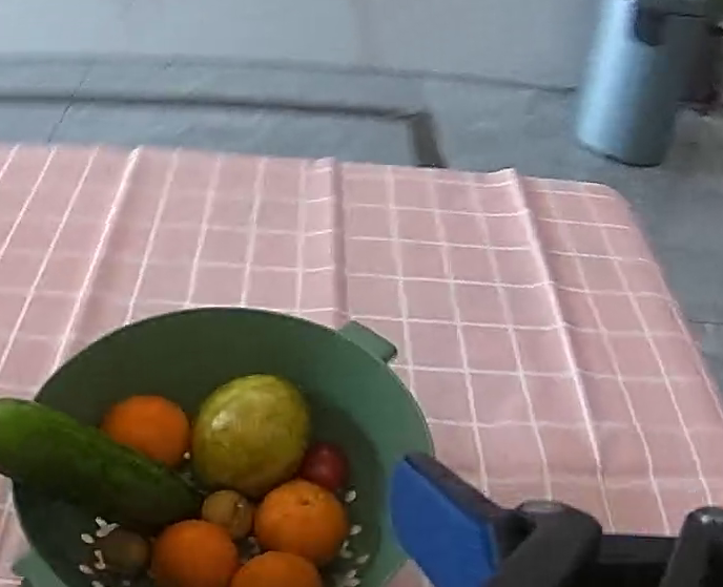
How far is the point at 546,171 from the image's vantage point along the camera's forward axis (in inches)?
60.52

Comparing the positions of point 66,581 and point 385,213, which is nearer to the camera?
point 66,581

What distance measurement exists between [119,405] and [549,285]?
33.4 centimetres

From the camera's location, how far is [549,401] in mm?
488

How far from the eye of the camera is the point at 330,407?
0.409 metres

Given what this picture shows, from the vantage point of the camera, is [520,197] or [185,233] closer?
[185,233]

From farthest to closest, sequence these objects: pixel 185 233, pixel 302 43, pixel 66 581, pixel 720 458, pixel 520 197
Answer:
1. pixel 302 43
2. pixel 520 197
3. pixel 185 233
4. pixel 720 458
5. pixel 66 581

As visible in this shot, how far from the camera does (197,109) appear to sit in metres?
1.588

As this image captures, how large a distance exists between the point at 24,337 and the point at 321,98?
4.243 ft

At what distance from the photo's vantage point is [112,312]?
502mm

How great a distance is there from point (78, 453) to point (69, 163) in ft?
1.331

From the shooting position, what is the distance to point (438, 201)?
65.1cm

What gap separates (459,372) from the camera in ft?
1.633

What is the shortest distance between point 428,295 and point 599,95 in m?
1.193

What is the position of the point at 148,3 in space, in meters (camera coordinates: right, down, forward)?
(-0.464, -0.663, 1.658)

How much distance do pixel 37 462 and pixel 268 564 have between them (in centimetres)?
11.1

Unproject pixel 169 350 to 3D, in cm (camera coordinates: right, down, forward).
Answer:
(-9.9, 3.0, 39.8)

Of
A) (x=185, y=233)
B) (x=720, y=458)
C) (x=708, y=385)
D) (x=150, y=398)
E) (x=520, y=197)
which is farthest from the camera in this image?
(x=520, y=197)

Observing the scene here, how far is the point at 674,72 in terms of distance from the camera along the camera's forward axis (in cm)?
147.7

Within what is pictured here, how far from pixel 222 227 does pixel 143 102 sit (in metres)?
1.121

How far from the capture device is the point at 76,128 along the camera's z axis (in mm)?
1484

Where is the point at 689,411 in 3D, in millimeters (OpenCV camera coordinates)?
(224, 77, 495)

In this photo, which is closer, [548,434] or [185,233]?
[548,434]
